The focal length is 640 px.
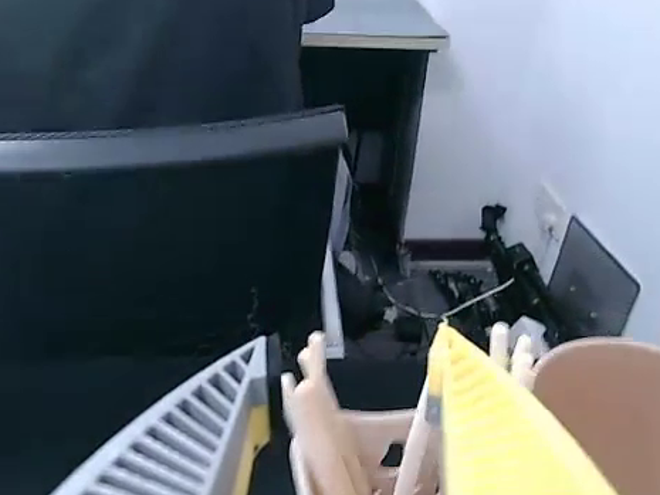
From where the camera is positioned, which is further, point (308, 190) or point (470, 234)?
point (470, 234)

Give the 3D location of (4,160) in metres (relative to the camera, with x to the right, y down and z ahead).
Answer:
(-0.188, -0.050, 0.373)

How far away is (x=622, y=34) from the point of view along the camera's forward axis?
1.192 metres

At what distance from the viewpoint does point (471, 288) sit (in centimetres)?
167.8

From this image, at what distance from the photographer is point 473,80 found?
157.9 cm

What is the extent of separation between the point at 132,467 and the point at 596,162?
1.341 metres

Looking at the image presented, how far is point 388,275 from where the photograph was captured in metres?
1.711

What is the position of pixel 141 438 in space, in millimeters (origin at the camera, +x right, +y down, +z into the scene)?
(-27, 28, 94)

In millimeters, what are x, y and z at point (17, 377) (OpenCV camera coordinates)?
(-211, 88, 437)

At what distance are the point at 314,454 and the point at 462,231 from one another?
1.663 metres

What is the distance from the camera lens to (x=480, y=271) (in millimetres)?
1753

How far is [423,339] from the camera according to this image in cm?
149.2

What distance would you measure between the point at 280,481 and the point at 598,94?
44.97 inches

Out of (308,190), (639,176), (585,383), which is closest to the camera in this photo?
(585,383)

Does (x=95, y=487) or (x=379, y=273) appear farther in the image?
(x=379, y=273)

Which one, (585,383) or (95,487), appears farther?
(585,383)

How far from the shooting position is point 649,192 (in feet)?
3.710

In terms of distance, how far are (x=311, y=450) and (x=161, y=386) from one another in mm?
280

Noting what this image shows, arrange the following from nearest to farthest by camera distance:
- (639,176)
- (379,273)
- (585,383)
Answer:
(585,383)
(639,176)
(379,273)

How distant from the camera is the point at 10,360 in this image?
0.450m

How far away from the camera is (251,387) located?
11.0cm

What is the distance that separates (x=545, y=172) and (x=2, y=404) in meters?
1.326

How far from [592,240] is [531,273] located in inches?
10.67
